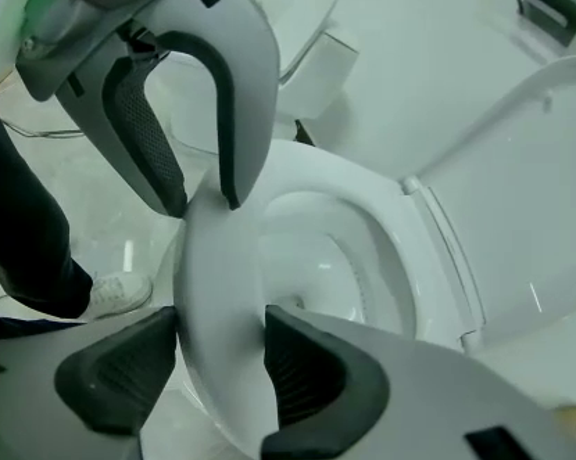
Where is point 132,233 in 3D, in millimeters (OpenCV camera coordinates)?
(-490, 23, 553)

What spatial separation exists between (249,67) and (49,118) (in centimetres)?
123.7

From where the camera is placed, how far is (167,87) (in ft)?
1.899

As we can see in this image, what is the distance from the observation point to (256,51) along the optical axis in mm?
64

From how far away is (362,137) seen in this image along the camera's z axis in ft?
2.737

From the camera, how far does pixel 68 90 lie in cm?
4.5

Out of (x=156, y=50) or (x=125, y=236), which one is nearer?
(x=156, y=50)

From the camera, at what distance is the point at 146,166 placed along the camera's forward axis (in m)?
0.085

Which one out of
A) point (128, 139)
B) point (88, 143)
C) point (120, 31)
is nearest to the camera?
point (120, 31)

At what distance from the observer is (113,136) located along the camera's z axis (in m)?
0.067

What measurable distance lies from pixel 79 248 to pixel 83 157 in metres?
0.399

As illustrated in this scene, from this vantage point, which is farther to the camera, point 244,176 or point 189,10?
point 244,176

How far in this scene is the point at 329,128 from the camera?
97.4 centimetres

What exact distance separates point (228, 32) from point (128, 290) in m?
0.666

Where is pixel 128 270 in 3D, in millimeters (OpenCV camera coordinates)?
(-468, 140, 512)

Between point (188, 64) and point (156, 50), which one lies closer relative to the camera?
point (156, 50)

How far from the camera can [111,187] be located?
56.0cm

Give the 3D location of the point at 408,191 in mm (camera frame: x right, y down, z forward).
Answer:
(265, -76, 452)

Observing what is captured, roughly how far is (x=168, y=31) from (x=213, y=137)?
0.837 meters

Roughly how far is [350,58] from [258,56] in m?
0.746

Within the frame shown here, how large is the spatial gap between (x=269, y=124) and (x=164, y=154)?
2.31 inches

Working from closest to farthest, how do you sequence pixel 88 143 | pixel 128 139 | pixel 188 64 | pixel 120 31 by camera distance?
pixel 120 31, pixel 128 139, pixel 188 64, pixel 88 143

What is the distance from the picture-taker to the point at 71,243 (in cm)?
43.0
